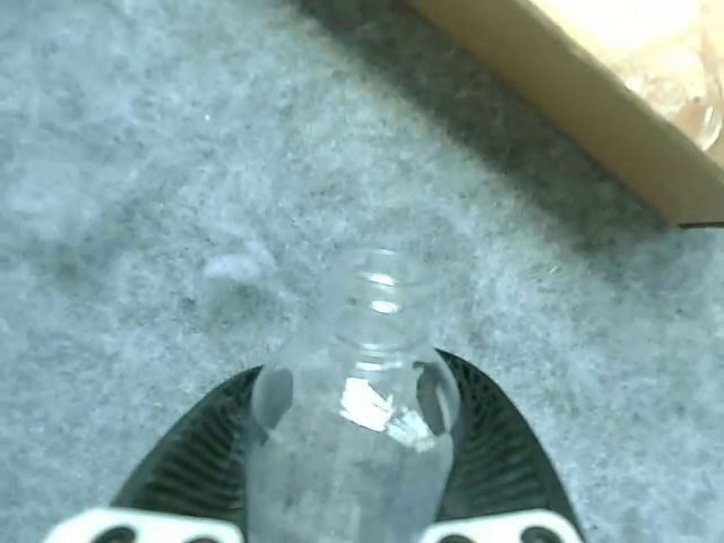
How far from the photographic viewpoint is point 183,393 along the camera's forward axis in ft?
0.45

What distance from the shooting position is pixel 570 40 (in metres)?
0.10

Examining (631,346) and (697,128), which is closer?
(697,128)

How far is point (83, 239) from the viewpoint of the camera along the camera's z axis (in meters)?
0.14

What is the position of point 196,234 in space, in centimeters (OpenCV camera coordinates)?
(-4.8, -1.0, 13.7)

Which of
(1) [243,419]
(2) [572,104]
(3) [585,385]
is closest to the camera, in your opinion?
(1) [243,419]

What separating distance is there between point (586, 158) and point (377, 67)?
0.207ft

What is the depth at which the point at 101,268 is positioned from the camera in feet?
0.45

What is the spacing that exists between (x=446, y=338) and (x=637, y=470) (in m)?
0.07

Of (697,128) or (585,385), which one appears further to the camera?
(585,385)

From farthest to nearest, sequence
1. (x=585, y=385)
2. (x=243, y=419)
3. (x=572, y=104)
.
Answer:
(x=585, y=385), (x=572, y=104), (x=243, y=419)

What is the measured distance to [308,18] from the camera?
5.43 inches

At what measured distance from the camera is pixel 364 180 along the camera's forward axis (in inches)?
5.47

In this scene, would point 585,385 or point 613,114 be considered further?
point 585,385

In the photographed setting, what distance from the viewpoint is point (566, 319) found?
0.470ft

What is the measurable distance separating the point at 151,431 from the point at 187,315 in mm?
33

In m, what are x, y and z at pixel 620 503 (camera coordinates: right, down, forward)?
(0.070, 0.066, 0.146)

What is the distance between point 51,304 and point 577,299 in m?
0.14

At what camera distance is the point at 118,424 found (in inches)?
5.40

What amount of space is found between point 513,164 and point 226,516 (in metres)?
0.11

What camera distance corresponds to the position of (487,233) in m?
0.14

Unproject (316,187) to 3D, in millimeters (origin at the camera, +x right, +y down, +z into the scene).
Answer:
(-16, -23, 138)

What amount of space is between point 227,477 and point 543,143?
11.4 centimetres
